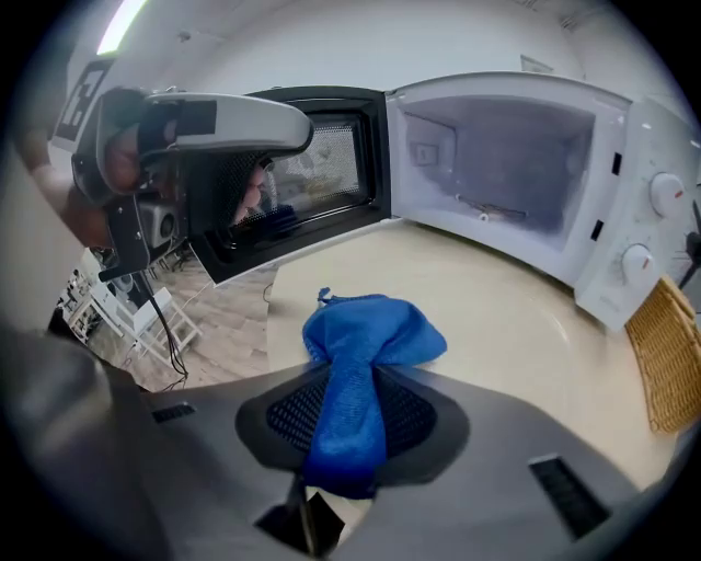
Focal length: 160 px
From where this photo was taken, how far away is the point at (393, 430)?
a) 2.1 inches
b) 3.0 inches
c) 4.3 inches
b) 3.0 inches

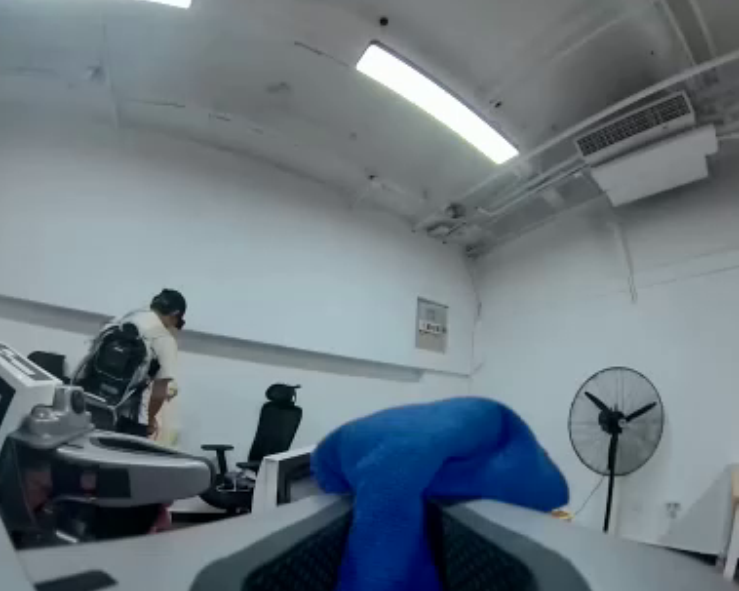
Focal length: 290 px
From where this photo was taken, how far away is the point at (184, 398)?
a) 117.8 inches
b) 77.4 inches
b) 77.4 inches

